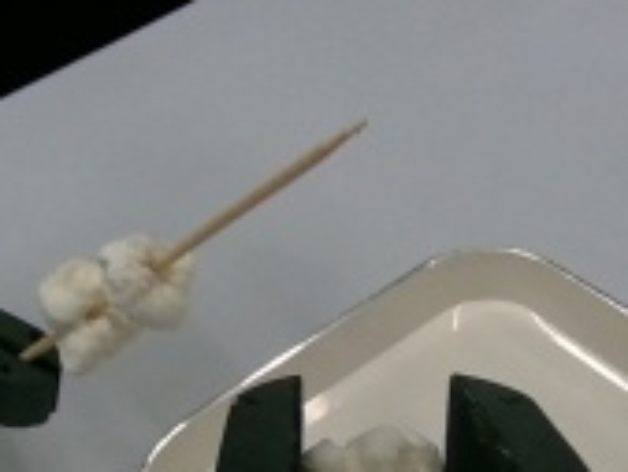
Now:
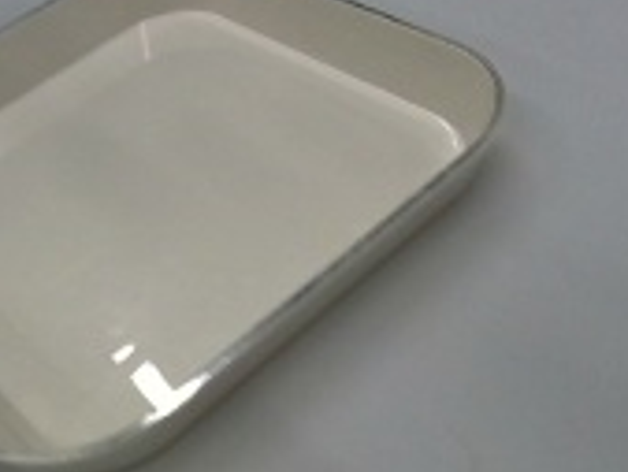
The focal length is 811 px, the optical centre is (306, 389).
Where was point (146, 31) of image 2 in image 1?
[457, 315]
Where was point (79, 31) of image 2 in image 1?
[396, 318]
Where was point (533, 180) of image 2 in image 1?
out of view
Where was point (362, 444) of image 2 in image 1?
out of view
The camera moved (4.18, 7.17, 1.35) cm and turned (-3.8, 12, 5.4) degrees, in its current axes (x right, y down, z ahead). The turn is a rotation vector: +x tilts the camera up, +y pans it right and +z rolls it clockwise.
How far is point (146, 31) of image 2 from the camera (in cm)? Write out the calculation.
Same point in image 1: (457, 315)
Lens distortion: small
Corrected for the turn = (457, 315) rotated by (3.8, -12, -5.4) degrees = (276, 256)
Parallax in y = 256 - 31 = 225 px
Pixels from centre = 256 - 389 = -133 px
Depth = (focal length × move down - pixels from centre × move ahead) / parallax = (811 × 7.17 - (-133) × 1.35) / 225 = (5814.87 - (-179.55)) / 225 = 5994.42 / 225 = 26.6 cm
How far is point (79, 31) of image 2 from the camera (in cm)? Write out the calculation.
Same point in image 1: (396, 318)
Lens distortion: small
Corrected for the turn = (396, 318) rotated by (3.8, -12, -5.4) degrees = (216, 263)
Parallax in y = 263 - 31 = 232 px
Pixels from centre = 263 - 389 = -126 px
Depth = (focal length × move down - pixels from centre × move ahead) / parallax = (811 × 7.17 - (-126) × 1.35) / 232 = (5814.87 - (-170.1)) / 232 = 5984.97 / 232 = 25.8 cm
